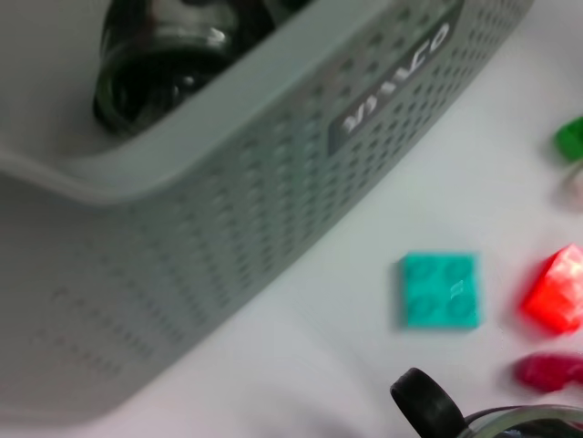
- Ranking the spot @ (555, 290) and the spot at pixel (15, 55) by distance from the camera, which comes out farther? Use a full sentence.
- Between the spot @ (555, 290) and the spot at pixel (15, 55), the object deeper in the scene is the spot at pixel (15, 55).
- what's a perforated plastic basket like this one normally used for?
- It's normally used for storing and carrying loose items.
- what is the distance from camera to the teal block @ (439, 290) minus the distance to the spot at pixel (255, 243)
Use a full sentence.
- In this image, the teal block @ (439, 290) is behind the spot at pixel (255, 243) by roughly 63 mm.
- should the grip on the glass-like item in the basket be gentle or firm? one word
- Gentle
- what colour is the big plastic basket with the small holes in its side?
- The basket is grey.
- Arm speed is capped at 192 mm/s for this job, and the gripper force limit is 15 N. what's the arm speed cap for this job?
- 192 mm/s
